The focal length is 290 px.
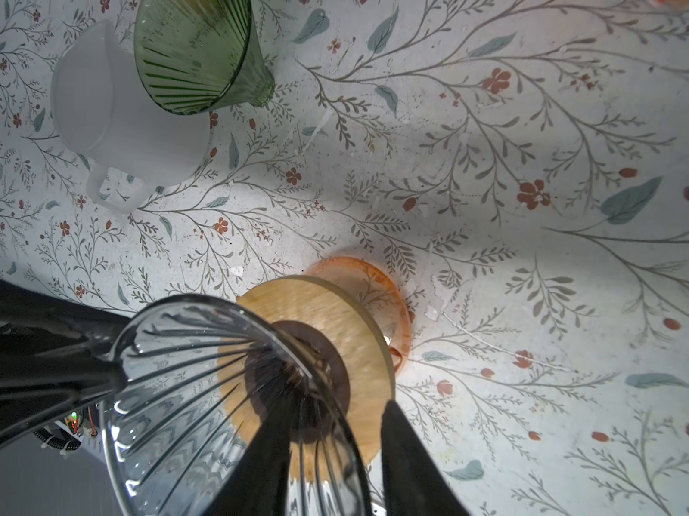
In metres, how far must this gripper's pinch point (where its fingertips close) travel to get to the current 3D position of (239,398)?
0.07

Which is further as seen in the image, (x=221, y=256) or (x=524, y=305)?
(x=221, y=256)

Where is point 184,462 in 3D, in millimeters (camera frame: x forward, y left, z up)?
(127, 70, -84)

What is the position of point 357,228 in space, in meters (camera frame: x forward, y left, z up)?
(0.235, -0.010, 0.022)

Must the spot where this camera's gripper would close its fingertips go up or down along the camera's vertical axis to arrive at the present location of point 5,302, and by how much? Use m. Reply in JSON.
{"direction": "up", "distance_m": 0.035}

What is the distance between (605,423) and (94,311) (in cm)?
28.5

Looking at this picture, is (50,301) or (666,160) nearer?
(50,301)

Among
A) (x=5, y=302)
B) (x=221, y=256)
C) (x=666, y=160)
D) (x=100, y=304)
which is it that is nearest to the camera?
(x=5, y=302)

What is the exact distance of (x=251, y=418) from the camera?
14.1 centimetres

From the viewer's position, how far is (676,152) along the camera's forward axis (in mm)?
171

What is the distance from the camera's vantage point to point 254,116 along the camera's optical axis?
10.14 inches

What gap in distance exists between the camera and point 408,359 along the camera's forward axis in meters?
0.23

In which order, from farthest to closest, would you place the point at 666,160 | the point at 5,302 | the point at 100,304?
1. the point at 100,304
2. the point at 666,160
3. the point at 5,302

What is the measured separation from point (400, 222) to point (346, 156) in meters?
0.07

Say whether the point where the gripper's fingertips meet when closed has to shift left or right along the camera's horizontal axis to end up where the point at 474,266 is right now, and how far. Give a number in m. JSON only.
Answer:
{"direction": "right", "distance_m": 0.096}

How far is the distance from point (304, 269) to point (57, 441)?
0.44 meters

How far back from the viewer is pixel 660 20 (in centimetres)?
16.8

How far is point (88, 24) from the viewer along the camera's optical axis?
0.32 m

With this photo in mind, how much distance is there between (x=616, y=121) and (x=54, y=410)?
0.993 feet

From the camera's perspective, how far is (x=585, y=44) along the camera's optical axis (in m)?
0.18

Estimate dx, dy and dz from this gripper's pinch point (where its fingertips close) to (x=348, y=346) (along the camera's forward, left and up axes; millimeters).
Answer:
(41, -5, 10)

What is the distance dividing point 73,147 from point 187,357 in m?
0.20

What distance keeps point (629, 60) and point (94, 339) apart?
0.997 ft

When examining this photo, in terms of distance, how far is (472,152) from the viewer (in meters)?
0.20

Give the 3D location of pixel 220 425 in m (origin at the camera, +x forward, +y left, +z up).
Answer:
(0.138, 0.059, -0.075)

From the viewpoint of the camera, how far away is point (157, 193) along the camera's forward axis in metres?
0.30

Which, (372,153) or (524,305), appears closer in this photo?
(524,305)
